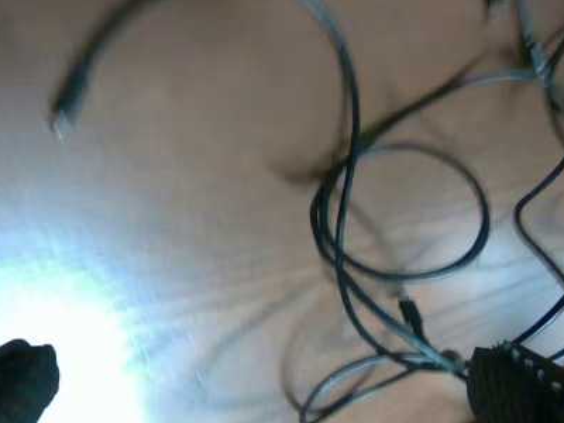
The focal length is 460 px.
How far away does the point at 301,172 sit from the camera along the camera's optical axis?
0.266 metres

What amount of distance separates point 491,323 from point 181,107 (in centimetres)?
32.8

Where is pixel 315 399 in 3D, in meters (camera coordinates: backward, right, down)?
(-0.313, 0.022, 0.128)

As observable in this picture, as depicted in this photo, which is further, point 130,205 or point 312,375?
point 312,375

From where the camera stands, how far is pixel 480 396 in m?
0.105

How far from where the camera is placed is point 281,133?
0.253 metres

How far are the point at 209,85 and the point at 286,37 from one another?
0.168ft

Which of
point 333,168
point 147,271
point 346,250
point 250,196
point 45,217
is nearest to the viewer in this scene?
point 45,217

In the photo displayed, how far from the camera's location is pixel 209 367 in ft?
0.863

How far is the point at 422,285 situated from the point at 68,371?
24.3 cm

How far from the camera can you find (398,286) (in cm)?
33.0

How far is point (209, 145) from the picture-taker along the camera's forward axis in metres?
0.233

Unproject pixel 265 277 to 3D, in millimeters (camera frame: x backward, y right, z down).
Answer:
(-269, -10, 38)

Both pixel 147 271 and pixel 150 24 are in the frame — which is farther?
pixel 147 271

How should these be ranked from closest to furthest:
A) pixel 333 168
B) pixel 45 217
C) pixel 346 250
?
pixel 45 217, pixel 333 168, pixel 346 250

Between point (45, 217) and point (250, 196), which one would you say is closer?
point (45, 217)

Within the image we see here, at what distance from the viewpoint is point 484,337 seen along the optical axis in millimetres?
401

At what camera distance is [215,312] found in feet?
0.843

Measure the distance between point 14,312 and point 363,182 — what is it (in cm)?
20.4

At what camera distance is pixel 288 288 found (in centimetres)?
28.0

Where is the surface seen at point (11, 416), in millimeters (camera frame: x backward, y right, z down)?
(-84, -51, 39)

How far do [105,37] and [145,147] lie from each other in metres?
0.051

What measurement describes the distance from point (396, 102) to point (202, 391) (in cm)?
21.1
